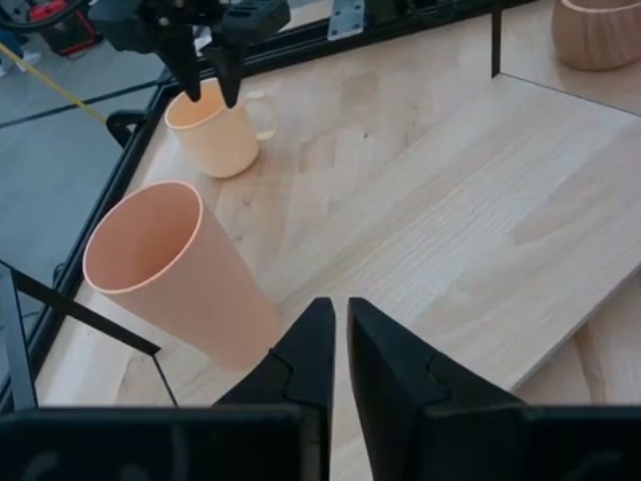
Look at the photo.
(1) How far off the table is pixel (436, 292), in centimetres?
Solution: Approx. 0.0 centimeters
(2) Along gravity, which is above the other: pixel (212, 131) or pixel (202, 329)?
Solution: Pixel (202, 329)
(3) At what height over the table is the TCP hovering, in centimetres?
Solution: Approx. 17.4 centimeters
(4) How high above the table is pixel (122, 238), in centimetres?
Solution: Approx. 11.4 centimeters
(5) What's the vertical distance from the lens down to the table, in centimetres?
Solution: Approx. 27.0 centimeters
